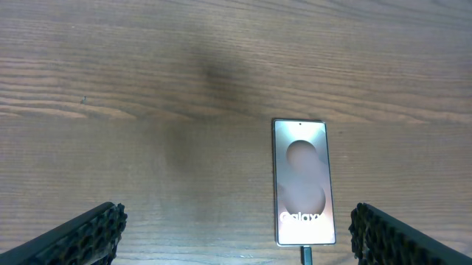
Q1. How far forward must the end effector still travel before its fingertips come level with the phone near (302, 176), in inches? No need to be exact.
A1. Looks like 7 inches.

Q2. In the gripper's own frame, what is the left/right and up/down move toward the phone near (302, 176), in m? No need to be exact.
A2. It's 0.09 meters to the right and 0.12 meters down.

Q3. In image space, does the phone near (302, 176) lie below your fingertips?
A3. No.

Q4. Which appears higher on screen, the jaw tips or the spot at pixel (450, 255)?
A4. In the picture, the jaw tips appear higher than the spot at pixel (450, 255).

